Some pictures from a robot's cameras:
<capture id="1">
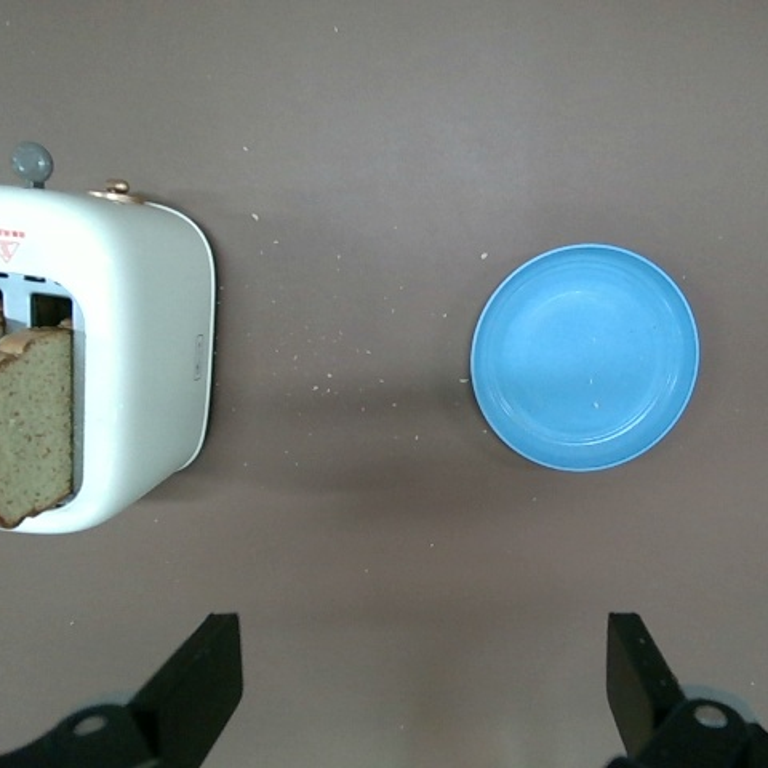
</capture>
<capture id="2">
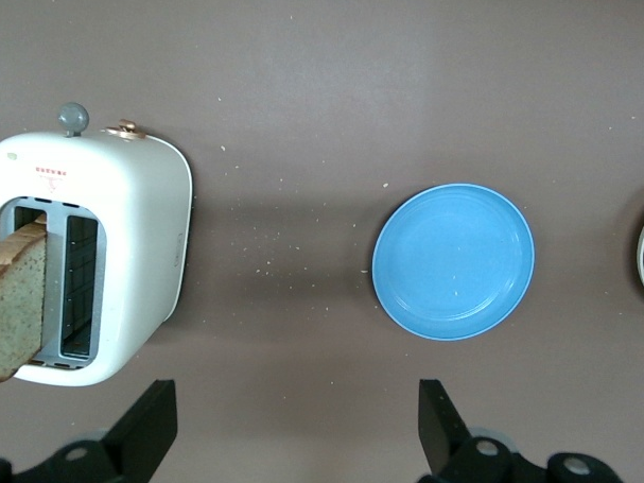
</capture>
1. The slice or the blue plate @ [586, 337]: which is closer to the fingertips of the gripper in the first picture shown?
the slice
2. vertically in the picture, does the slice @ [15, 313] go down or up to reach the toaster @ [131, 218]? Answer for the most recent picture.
up
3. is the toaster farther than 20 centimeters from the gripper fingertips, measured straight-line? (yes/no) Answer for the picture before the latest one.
yes
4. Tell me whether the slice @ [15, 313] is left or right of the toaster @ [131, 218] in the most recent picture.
left
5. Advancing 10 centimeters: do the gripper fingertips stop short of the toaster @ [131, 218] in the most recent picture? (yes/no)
yes
